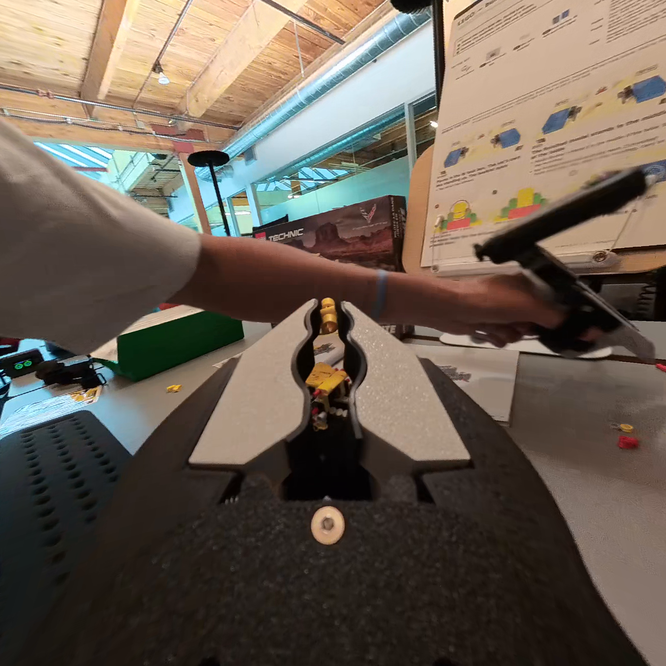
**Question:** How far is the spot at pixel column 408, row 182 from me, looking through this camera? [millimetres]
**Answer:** Somewhere near 3858 mm.

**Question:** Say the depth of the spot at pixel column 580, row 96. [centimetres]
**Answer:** The depth is 34.8 cm.

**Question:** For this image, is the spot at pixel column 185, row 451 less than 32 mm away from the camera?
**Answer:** nope

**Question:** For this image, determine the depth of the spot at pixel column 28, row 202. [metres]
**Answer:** I'd say 0.179 m.

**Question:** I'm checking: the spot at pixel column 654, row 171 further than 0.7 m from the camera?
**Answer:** nope

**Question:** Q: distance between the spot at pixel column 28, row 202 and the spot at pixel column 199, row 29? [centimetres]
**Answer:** About 470.4 cm, straight-line.

